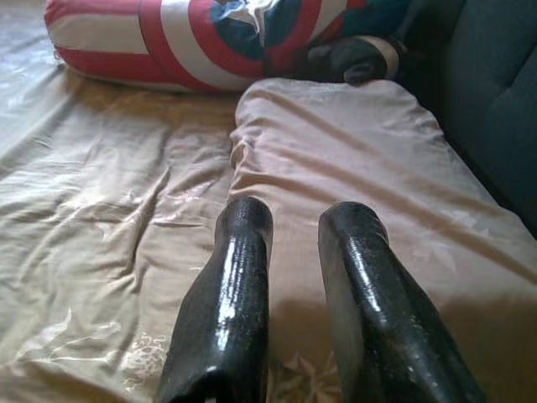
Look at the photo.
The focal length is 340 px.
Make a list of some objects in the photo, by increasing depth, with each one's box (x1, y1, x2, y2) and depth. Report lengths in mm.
- beige pillow: [230, 79, 537, 401]; 530 mm
- black stuffed toy: [300, 36, 420, 85]; 727 mm

